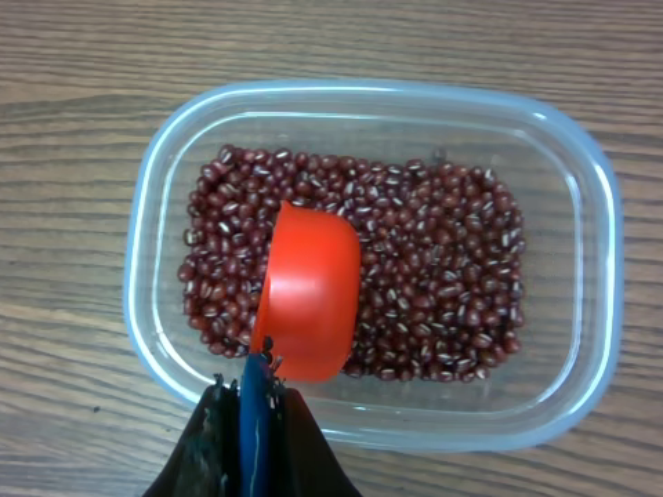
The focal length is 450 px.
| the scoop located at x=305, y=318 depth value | 138 millimeters |
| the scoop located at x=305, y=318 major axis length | 56 millimeters |
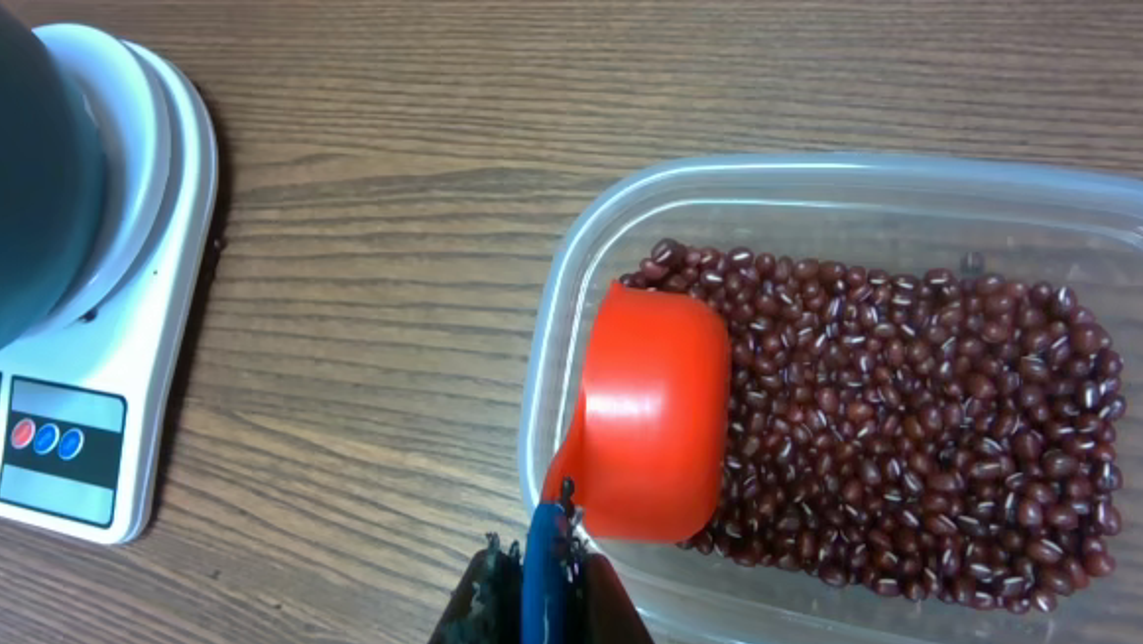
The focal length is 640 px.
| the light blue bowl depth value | 211 millimeters |
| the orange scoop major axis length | 58 millimeters |
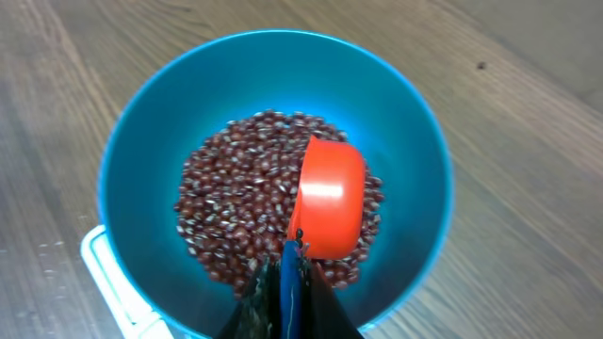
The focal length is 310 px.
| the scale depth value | 192 millimeters |
